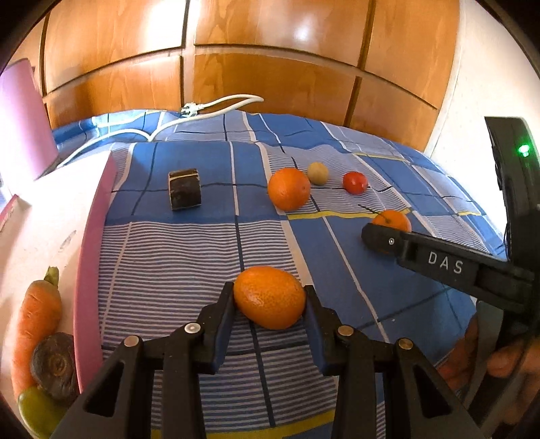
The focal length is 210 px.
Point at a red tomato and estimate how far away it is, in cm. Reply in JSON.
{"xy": [355, 182], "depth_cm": 21.9}
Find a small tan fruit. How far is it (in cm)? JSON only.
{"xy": [318, 173], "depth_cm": 22.1}
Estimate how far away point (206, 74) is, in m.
0.308
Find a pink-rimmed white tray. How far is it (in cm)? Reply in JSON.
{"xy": [89, 243], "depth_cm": 10.2}
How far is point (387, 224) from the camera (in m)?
0.154
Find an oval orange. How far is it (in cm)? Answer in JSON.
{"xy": [269, 296], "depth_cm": 9.8}
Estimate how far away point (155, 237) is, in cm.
14.4
